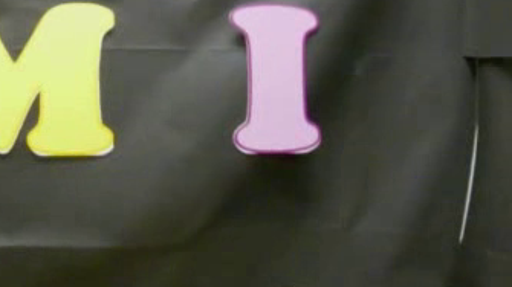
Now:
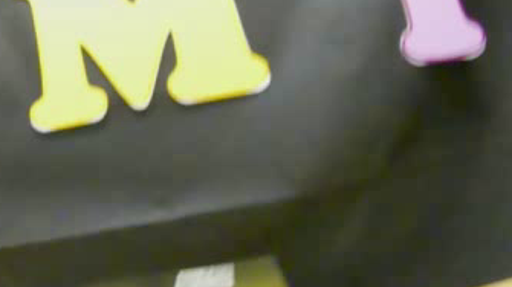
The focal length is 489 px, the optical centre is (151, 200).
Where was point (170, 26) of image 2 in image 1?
[40, 88]
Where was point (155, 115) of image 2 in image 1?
[14, 159]
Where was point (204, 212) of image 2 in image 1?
[36, 246]
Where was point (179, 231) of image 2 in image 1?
[15, 256]
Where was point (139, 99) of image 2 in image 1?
[3, 145]
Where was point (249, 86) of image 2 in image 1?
[94, 150]
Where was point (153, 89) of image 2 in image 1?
[15, 139]
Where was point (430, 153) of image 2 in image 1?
[237, 227]
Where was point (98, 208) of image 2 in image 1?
out of view
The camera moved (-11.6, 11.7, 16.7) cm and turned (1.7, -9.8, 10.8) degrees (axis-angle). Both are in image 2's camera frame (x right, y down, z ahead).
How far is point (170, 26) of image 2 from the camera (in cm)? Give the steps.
Match in image 1: (40, 88)
Lens distortion: too large to triangulate
Depth by eye ≈ 67.2 cm
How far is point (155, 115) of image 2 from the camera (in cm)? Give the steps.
Match in image 1: (14, 159)
Lens distortion: too large to triangulate
Depth by eye ≈ 68.3 cm
